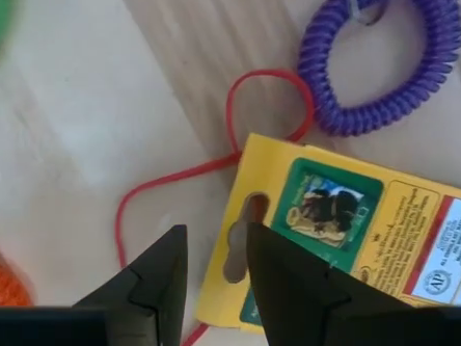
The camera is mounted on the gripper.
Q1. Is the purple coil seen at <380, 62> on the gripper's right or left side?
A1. Right

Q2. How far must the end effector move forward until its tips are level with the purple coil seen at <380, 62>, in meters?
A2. About 0.03m

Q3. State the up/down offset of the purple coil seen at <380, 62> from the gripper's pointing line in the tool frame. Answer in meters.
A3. Up by 0.05m

